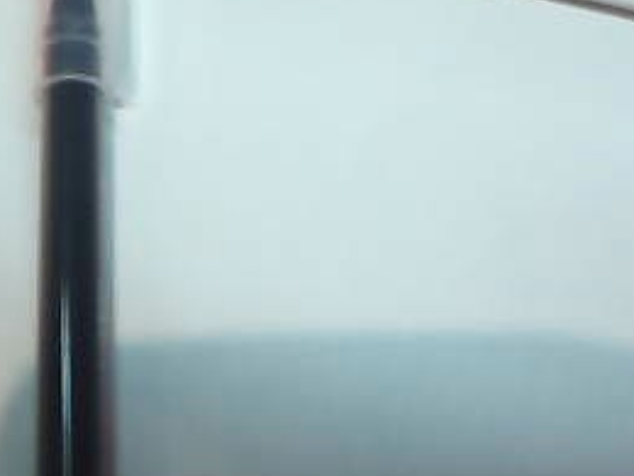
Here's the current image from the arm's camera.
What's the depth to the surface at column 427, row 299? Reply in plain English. I'd say 5 inches.
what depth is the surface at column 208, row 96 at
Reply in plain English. 6 inches or so.
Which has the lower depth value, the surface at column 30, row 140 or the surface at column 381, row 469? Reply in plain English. Closer: the surface at column 381, row 469
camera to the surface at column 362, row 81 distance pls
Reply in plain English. Roughly 6 inches.
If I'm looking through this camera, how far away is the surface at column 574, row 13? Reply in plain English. 6 inches or so.
